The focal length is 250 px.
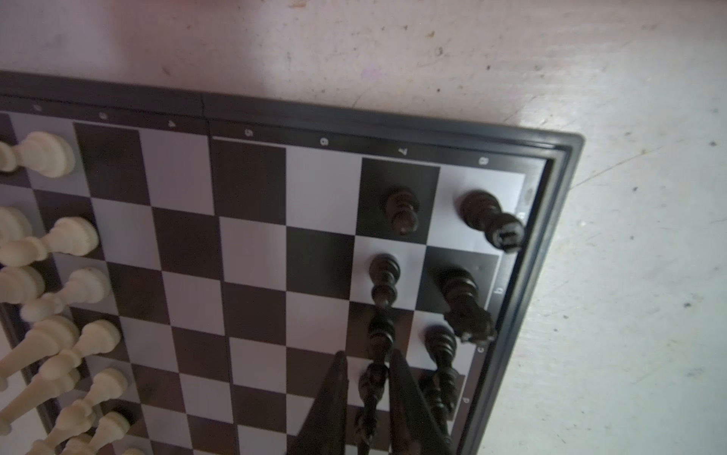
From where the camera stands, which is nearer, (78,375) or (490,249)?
(490,249)

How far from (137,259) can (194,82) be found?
7.6cm

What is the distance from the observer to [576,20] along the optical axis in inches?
3.45

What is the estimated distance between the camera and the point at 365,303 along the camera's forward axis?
10.6 centimetres

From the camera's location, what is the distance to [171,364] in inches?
5.05

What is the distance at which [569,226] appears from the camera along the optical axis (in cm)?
10.9

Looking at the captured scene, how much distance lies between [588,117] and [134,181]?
6.99 inches

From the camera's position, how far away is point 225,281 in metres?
0.110

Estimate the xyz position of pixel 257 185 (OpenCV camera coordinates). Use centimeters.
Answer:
(-4.1, -1.4, 9.6)

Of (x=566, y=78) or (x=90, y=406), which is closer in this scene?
(x=566, y=78)

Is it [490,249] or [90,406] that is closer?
[490,249]

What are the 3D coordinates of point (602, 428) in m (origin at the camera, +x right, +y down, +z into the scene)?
(0.131, 0.105, 0.139)

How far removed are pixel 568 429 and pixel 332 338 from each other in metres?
0.145

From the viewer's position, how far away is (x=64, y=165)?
0.321 feet

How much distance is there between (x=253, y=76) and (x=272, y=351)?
113 millimetres

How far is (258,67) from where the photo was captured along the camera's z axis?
102 mm

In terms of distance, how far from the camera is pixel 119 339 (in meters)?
0.126
